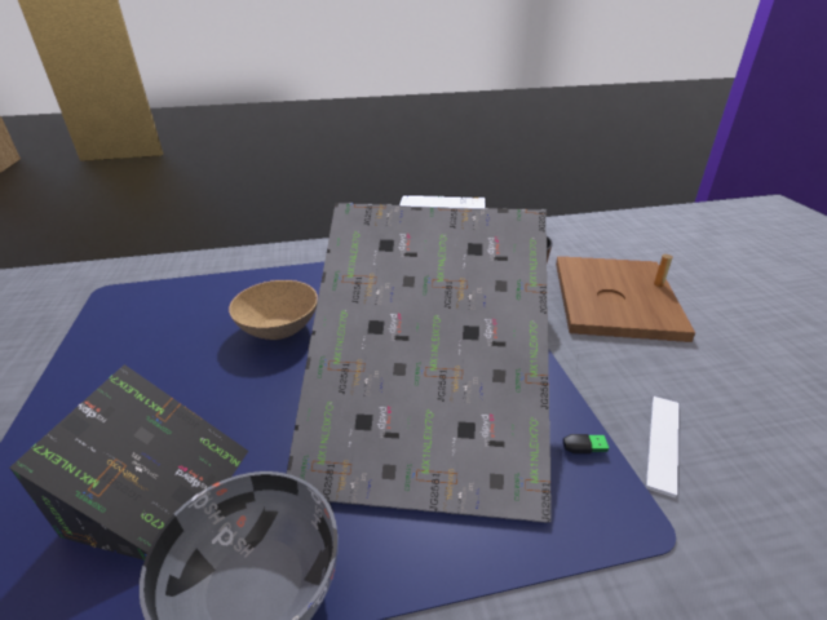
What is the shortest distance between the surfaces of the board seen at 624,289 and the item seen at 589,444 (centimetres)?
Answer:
approximately 14 cm
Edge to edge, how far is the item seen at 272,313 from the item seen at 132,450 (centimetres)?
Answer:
approximately 10 cm
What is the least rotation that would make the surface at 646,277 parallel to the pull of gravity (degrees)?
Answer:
approximately 89°
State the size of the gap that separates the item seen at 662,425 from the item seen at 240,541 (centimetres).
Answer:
approximately 21 cm
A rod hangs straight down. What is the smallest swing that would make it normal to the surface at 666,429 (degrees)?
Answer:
approximately 0°
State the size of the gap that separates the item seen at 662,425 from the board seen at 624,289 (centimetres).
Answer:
approximately 8 cm
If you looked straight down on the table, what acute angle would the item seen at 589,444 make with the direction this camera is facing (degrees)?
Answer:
approximately 89°
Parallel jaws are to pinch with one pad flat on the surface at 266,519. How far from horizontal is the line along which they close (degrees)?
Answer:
approximately 51°
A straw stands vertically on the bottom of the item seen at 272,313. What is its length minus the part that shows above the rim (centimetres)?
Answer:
approximately 3 cm
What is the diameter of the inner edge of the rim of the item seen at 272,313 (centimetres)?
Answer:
approximately 8 cm
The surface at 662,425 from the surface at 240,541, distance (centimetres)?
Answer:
approximately 31 cm
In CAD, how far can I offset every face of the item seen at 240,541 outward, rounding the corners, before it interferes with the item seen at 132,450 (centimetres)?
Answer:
approximately 2 cm
